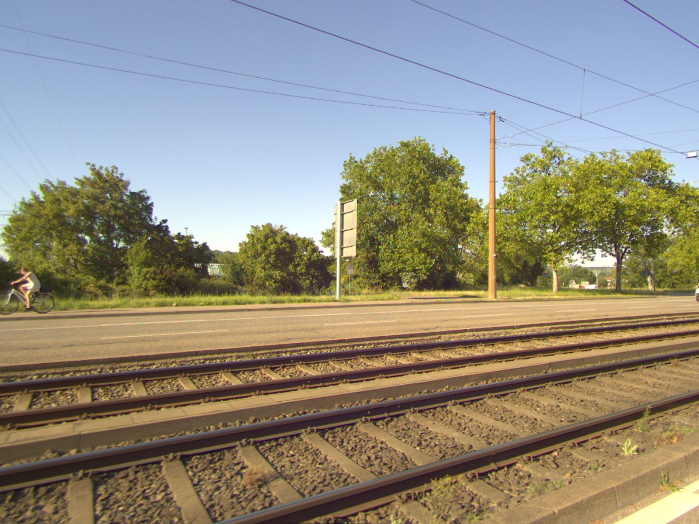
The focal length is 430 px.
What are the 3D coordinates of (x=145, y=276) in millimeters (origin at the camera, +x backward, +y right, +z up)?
(-25083, -12110, -820)

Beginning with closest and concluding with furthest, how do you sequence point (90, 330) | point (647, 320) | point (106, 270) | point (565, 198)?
point (90, 330), point (647, 320), point (106, 270), point (565, 198)

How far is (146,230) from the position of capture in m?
29.7

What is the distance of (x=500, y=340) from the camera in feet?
34.4

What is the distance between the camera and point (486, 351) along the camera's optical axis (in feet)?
26.8

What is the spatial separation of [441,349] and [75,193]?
87.6 feet

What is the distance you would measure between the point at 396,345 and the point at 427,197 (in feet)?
117

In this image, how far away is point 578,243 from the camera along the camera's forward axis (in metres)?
39.1

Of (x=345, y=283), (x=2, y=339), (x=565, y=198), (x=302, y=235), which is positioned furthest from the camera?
(x=302, y=235)

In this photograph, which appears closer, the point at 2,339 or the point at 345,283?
the point at 2,339

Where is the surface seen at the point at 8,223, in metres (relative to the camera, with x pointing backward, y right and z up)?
(-25.65, -20.98, 2.29)

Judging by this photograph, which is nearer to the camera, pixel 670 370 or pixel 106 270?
pixel 670 370

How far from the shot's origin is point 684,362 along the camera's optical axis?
839 cm

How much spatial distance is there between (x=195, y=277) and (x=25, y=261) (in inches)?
369

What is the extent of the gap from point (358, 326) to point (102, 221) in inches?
850

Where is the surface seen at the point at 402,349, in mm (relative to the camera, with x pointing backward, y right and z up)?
(-9041, 1097, -1755)

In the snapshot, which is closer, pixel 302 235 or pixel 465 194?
pixel 465 194

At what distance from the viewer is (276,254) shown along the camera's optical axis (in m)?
30.8

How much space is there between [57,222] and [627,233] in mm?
48904

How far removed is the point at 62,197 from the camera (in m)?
24.5

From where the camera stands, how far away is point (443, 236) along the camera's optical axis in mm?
44340

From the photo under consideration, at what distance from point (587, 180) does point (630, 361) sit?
109ft

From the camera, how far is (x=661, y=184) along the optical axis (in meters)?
42.3
